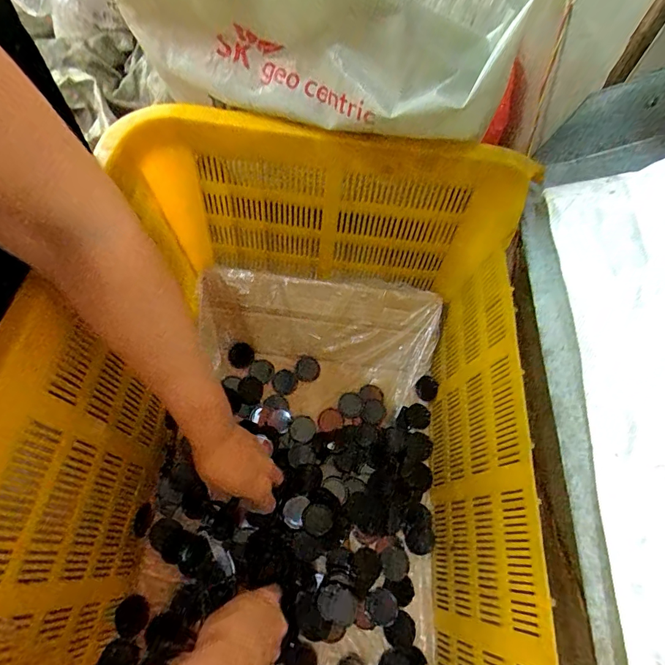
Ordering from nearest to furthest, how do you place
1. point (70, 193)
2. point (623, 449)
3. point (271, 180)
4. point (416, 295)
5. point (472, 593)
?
point (70, 193), point (623, 449), point (472, 593), point (271, 180), point (416, 295)

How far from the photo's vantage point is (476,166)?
42.1 centimetres

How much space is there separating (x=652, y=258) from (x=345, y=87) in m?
0.31

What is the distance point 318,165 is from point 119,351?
27.1 centimetres

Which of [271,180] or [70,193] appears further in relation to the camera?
[271,180]

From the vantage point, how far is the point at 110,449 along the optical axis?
39.3 cm

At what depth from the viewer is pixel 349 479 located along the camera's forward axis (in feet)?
1.68

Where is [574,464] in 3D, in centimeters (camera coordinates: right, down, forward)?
(18.8, 10.3, 32.5)

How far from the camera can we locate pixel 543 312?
1.299 feet

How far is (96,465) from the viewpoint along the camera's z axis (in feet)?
1.23

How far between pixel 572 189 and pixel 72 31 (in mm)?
772

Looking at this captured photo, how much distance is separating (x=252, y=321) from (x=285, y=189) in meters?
0.18

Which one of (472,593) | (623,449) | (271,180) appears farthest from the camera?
(271,180)

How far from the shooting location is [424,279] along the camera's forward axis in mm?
566

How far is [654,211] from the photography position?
0.36 metres

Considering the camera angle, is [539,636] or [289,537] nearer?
[539,636]

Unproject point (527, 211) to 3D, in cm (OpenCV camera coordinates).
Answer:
(20.6, -12.8, 44.0)

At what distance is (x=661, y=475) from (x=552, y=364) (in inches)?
4.39

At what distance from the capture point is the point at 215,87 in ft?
1.36

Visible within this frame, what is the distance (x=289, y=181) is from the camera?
465mm

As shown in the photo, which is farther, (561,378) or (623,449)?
(561,378)

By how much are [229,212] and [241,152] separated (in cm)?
9.0

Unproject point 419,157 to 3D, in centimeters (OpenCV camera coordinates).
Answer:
(8.7, -17.6, 41.8)
